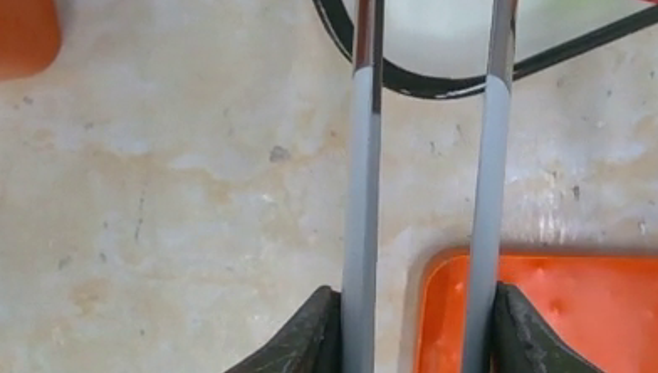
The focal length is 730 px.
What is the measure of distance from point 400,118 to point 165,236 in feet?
0.312

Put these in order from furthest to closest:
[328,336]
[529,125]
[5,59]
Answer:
[529,125] > [5,59] > [328,336]

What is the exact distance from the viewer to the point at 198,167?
0.272m

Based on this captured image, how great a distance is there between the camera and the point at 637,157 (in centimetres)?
26.1

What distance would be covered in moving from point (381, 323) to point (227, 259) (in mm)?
61

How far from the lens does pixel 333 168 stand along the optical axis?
0.883ft

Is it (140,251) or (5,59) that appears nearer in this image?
(5,59)

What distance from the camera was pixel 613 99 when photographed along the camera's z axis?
0.855ft

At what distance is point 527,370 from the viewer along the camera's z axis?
0.096 metres

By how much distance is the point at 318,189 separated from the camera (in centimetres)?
27.0

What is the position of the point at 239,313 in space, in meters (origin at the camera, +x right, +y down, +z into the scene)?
(-0.032, 0.047, 0.275)

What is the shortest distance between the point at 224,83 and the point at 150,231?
6.0cm

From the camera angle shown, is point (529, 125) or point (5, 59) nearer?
point (5, 59)

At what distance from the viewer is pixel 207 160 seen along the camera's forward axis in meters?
0.271

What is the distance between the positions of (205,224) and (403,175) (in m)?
0.074

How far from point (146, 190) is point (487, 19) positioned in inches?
5.41

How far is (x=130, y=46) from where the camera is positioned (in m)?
0.270

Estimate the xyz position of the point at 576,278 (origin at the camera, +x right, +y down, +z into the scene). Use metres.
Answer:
(0.093, 0.035, 0.263)

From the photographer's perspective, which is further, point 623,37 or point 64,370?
point 64,370

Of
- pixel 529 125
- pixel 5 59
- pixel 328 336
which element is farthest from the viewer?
pixel 529 125

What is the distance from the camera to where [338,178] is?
0.269m

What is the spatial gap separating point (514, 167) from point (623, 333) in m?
0.077

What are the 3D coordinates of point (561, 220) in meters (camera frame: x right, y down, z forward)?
(0.088, 0.013, 0.265)
